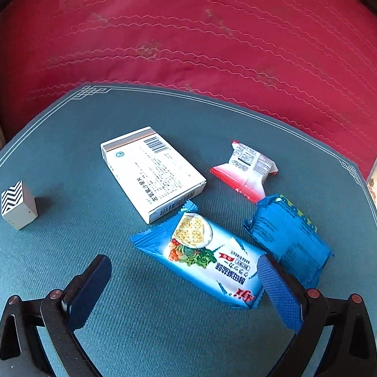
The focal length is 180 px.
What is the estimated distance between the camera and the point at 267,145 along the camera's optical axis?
265 millimetres

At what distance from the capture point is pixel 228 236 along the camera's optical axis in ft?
0.42

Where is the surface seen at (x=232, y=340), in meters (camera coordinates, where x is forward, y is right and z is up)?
(0.097, 0.035, -0.115)

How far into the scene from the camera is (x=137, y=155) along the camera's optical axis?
170 mm

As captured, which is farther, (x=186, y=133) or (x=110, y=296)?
(x=186, y=133)

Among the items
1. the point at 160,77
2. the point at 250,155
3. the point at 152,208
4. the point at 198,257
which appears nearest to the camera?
the point at 198,257

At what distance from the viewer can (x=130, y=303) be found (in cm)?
10.6

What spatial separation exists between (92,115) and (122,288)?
260 millimetres

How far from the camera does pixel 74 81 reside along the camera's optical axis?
1.278 ft

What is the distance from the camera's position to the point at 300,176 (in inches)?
9.31

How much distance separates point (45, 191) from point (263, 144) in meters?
0.31

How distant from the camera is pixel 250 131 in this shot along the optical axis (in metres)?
0.28

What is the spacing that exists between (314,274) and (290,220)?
57 mm

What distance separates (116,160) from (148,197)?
5.5 centimetres

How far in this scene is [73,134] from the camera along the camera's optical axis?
0.21 meters

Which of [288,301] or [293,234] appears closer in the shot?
[288,301]

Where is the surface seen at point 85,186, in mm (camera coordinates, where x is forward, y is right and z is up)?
(162, -105, 4)
